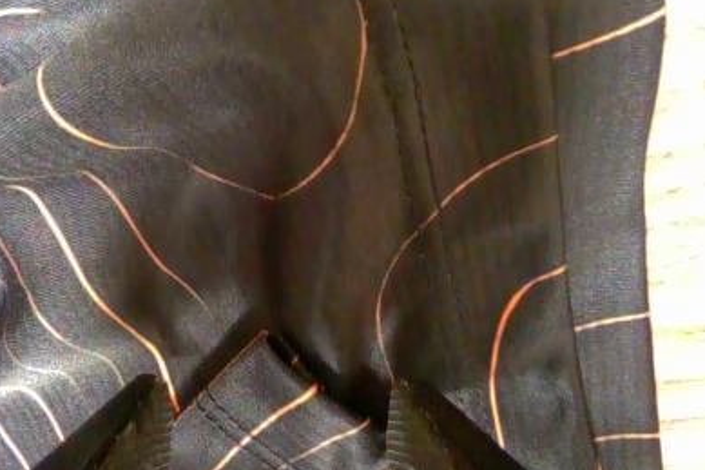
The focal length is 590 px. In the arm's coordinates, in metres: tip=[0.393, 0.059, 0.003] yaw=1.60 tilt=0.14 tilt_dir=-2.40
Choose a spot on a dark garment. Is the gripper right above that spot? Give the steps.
Dark garment: pixel (176, 242)
Going straight down, the gripper lands at: (281, 371)
Error right in the image ≈ -0.018 m
Error up in the image ≈ 0.023 m
Image right, in the arm's axes = (cos(yaw), sin(yaw)) = (cos(1.60), sin(1.60)) = (-0.029, 1.000)
Image up, in the arm's axes = (-sin(yaw), cos(yaw)) = (-1.000, -0.029)
Move = error right × image right + error up × image up = -0.018 × (-0.029, 1.000) + 0.023 × (-1.000, -0.029) = (-0.022, -0.019) m
New position = tip + move = (0.393, 0.059) + (-0.022, -0.019) = (0.371, 0.040) m
Distance to move = √((-0.022)² + (-0.019)²) = 0.029 m
Lined up (within 0.02 m)? 0.029 ≥ 0.02, so no
